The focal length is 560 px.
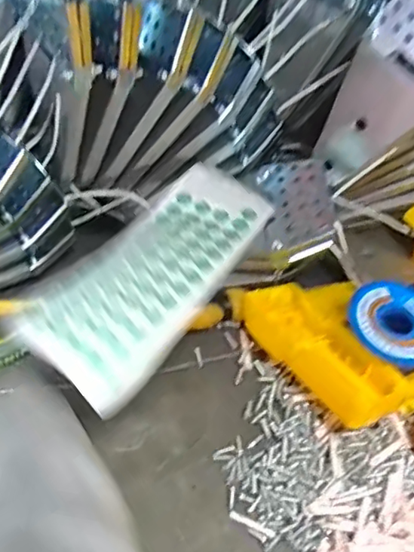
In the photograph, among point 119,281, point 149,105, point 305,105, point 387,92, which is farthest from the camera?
point 305,105

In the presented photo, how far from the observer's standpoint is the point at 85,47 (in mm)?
290

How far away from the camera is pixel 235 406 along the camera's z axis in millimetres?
388

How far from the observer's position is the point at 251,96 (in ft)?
1.280

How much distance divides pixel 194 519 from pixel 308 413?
10.5cm

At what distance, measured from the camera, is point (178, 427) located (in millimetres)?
372

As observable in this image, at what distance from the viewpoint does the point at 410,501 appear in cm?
35.2

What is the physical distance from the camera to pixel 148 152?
0.380m

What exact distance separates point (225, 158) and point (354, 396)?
0.606ft

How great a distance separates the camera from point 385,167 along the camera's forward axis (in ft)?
1.470

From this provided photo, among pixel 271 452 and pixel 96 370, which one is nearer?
pixel 96 370

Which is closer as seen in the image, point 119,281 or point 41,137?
point 119,281

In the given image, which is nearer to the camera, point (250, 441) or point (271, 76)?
point (250, 441)

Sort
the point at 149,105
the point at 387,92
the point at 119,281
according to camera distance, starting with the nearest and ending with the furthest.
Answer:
the point at 119,281
the point at 149,105
the point at 387,92

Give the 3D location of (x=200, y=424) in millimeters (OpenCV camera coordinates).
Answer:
(-6, 101, 378)

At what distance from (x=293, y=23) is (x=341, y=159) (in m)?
0.100

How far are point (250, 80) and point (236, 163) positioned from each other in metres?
0.062

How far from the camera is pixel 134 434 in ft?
1.190

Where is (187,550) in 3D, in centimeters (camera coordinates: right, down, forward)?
(-1.3, 16.5, 33.3)

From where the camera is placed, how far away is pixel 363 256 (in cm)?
46.8

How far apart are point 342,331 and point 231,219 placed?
0.122 metres

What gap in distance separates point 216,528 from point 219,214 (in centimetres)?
19.3

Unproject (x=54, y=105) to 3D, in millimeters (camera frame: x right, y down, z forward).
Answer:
(-93, -103, 331)
